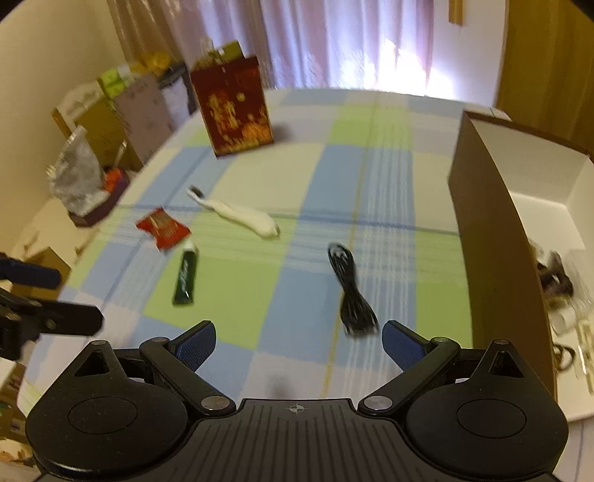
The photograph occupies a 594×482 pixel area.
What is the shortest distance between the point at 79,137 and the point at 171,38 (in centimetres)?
90.6

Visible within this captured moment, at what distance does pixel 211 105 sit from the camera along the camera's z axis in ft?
1.229

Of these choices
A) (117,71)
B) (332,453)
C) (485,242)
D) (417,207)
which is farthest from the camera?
(117,71)

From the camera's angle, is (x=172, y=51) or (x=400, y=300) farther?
(x=172, y=51)

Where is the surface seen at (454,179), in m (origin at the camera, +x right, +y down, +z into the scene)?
(0.211, -0.103, 0.316)

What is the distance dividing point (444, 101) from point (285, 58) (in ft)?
3.477

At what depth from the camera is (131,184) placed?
46.4cm

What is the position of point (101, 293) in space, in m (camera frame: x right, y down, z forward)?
(-0.267, 0.050, 0.314)

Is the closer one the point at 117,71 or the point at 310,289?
the point at 310,289

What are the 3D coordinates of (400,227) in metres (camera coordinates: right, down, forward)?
(0.126, -0.035, 0.316)

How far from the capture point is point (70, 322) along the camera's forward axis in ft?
0.369

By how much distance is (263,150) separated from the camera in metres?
0.454

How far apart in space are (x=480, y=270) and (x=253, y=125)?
390 mm

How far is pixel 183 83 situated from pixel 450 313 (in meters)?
1.682

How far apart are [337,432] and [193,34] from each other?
1.774m

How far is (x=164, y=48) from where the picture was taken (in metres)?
1.211

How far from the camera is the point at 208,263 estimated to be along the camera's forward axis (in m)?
0.321

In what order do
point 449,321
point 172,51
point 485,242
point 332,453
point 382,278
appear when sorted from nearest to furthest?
point 332,453 → point 485,242 → point 449,321 → point 382,278 → point 172,51

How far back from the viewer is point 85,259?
0.360 m

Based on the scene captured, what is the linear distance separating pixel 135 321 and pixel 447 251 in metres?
0.369

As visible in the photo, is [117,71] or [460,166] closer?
[460,166]

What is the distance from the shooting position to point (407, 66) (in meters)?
1.117

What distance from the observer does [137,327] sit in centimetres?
27.5
